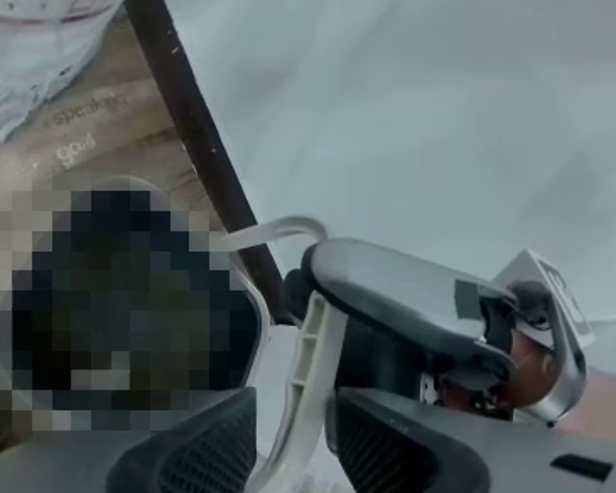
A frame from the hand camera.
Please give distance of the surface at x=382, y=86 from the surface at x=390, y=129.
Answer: ~56 mm
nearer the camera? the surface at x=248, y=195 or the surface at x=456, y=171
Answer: The surface at x=456, y=171
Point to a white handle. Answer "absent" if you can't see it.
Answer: x=306, y=348
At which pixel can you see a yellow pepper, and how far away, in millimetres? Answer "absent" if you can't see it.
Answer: absent
